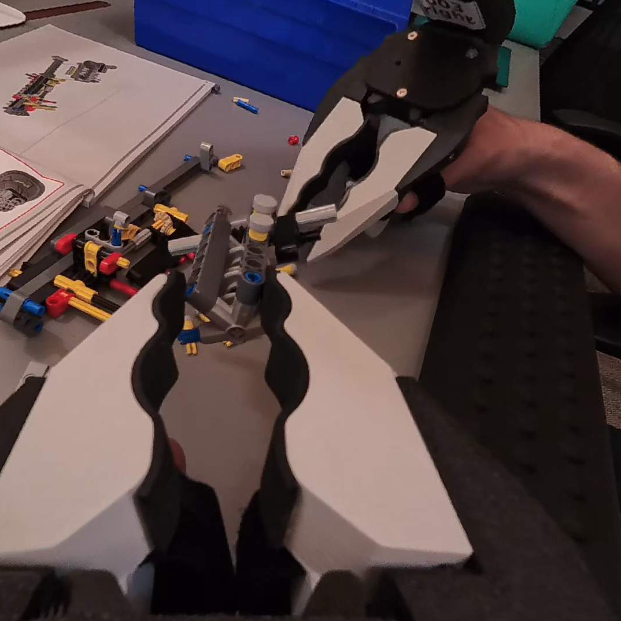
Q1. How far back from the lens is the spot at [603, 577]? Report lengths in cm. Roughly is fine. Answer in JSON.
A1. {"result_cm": 21}

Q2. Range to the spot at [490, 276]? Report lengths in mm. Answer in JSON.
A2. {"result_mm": 353}

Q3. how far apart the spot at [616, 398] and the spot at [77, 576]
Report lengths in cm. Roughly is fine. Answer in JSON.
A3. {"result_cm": 149}

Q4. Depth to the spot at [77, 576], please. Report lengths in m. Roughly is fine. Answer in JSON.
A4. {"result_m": 0.05}

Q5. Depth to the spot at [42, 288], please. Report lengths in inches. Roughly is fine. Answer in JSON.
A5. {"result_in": 9}

